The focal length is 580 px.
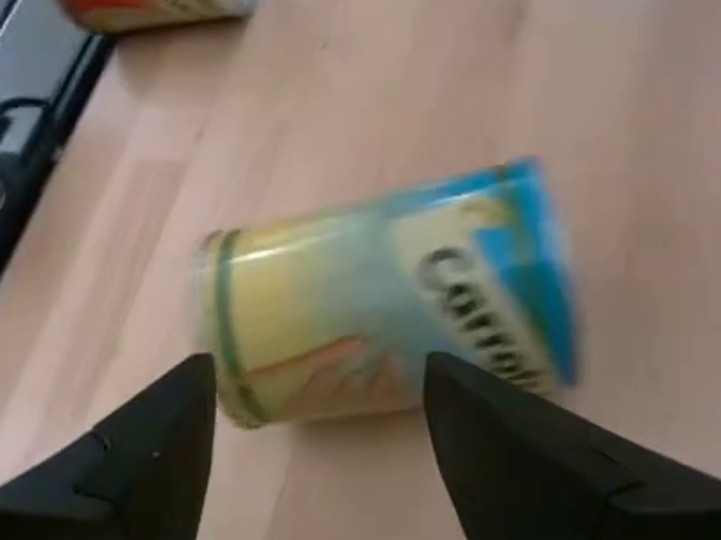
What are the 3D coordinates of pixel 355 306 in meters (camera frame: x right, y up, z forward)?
(-0.002, -0.010, 0.155)

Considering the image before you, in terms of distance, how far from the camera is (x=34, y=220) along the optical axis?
29.3 cm

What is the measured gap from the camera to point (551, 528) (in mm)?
72

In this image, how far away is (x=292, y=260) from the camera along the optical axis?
0.528 ft

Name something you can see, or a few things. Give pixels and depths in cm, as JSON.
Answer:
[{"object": "yellow-blue can", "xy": [392, 304], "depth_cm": 15.3}]

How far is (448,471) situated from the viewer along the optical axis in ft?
0.327

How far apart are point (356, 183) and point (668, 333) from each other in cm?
12.4

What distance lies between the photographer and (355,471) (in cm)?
19.9

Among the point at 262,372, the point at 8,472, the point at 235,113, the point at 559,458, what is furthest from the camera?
the point at 235,113

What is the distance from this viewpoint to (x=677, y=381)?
189mm

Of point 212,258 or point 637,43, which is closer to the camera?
point 212,258

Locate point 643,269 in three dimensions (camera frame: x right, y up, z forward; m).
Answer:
(0.092, 0.000, 0.207)

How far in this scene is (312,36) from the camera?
0.969 ft

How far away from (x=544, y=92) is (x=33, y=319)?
9.86 inches

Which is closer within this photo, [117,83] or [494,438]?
[494,438]

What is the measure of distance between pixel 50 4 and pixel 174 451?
40.4cm

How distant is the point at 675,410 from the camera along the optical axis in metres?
0.186

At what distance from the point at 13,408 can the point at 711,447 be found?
265mm
